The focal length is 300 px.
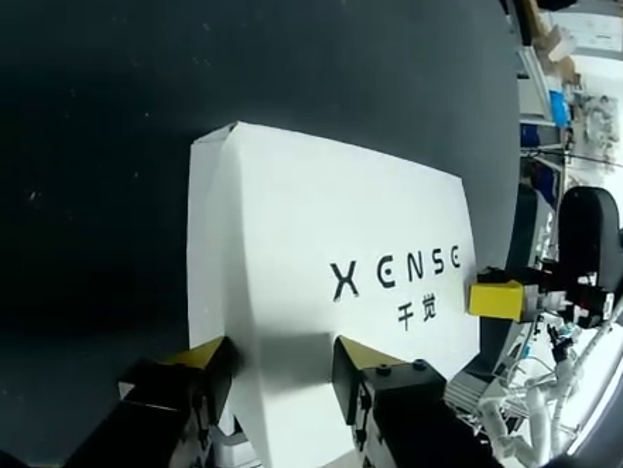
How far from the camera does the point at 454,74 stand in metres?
0.276

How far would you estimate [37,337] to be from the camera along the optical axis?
0.088 metres

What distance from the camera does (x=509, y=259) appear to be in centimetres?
92.3

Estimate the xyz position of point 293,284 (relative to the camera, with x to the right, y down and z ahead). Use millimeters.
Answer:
(-7, 19, 109)

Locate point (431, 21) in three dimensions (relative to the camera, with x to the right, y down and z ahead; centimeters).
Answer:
(13.4, -22.3, 23.8)

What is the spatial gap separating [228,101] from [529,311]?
226mm

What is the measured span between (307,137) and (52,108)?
0.113 m

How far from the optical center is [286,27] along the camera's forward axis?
0.468 ft

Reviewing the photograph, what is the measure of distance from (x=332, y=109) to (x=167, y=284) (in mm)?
140

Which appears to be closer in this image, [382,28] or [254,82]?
[254,82]

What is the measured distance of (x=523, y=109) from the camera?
2568 mm

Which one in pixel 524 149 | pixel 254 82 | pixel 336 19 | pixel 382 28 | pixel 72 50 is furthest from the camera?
pixel 524 149

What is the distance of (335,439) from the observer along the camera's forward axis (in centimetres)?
11.4

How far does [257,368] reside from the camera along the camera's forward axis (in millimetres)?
99

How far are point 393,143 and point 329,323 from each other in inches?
6.14

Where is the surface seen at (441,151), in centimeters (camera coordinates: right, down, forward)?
(13.2, -8.2, 27.2)

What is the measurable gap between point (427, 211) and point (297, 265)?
0.105 metres

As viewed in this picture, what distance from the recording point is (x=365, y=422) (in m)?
0.078

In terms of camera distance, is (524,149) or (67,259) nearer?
(67,259)

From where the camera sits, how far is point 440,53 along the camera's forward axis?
0.252 meters

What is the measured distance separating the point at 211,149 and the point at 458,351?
0.207m

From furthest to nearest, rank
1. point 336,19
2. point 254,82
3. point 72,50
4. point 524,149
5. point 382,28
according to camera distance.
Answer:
point 524,149
point 382,28
point 336,19
point 254,82
point 72,50

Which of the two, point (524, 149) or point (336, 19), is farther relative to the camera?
point (524, 149)
